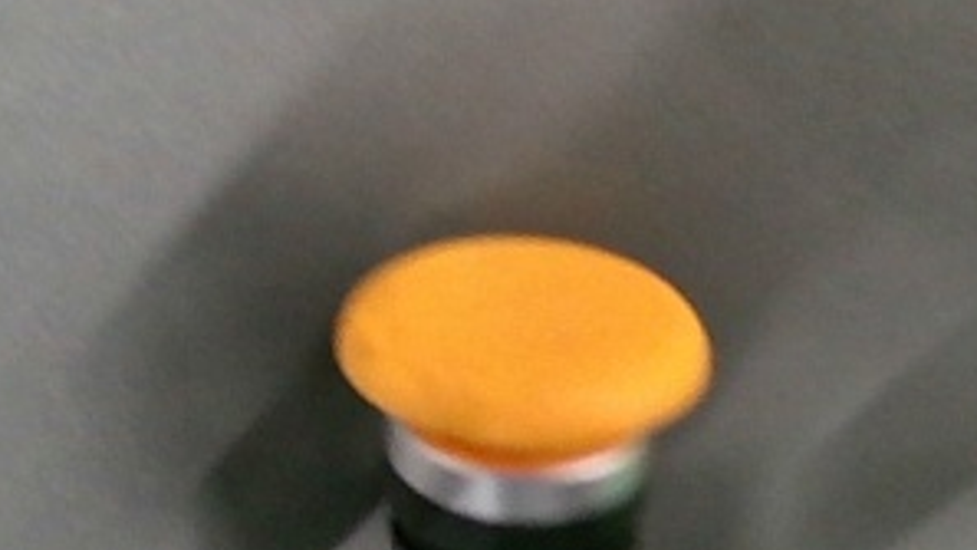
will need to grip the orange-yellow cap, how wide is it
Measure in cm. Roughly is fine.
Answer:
About 4 cm.
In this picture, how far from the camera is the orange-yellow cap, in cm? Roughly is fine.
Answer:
About 13 cm.
